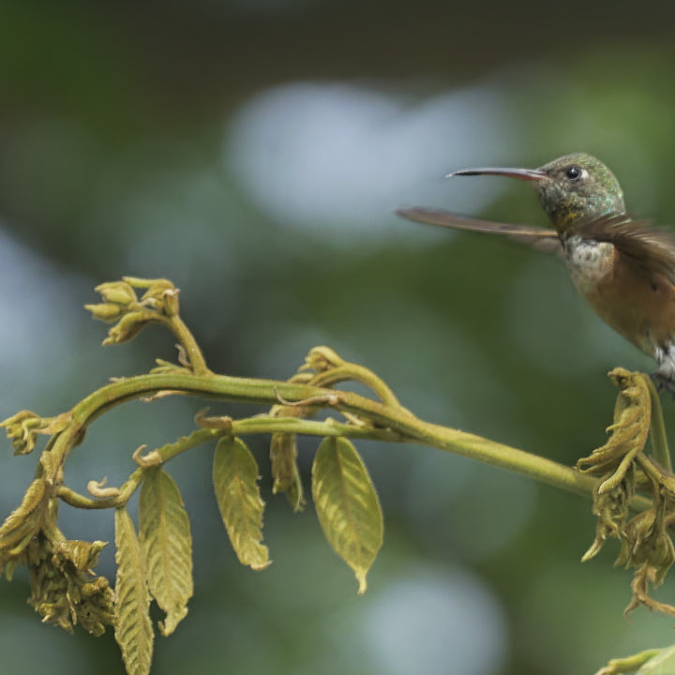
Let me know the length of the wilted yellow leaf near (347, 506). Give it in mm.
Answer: 31
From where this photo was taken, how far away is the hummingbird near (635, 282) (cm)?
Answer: 35.5
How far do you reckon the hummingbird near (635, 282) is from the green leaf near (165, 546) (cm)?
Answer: 13.3
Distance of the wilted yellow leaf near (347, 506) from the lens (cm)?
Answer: 29.9
